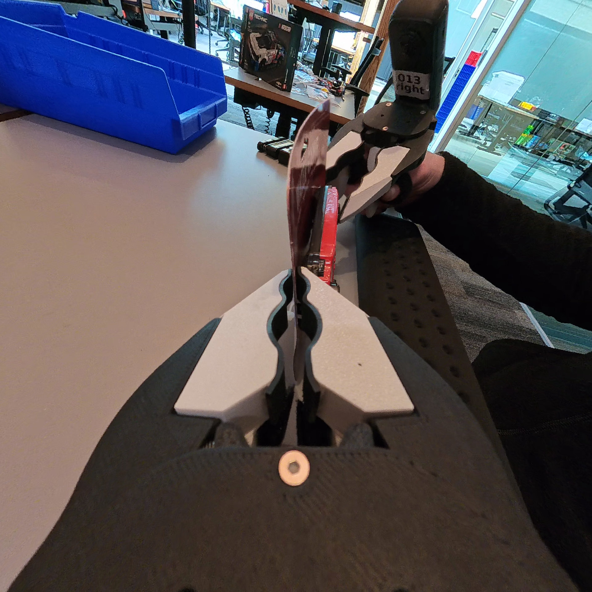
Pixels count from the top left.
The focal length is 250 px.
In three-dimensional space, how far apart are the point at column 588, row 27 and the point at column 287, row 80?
Around 343.8 cm, point to point.
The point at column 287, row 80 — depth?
About 135.5 cm from the camera.
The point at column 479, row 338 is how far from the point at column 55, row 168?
Around 179.3 cm.
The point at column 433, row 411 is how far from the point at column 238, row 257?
approx 23.7 cm
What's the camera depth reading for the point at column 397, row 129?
Roughly 26.0 cm from the viewpoint.
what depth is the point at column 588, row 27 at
Around 244.0 cm.
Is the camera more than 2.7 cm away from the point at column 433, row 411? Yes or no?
yes
